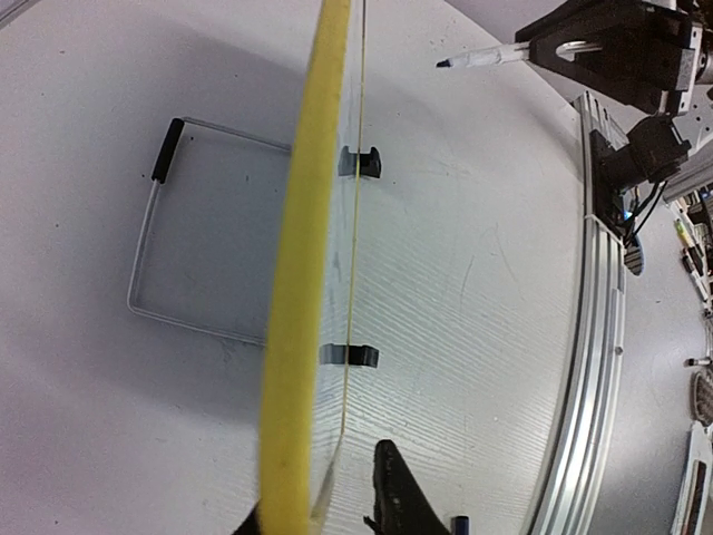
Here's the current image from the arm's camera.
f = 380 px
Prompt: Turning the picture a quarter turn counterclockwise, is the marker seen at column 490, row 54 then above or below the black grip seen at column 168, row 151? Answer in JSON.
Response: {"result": "above"}

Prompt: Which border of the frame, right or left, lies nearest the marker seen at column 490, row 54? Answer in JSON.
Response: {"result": "right"}

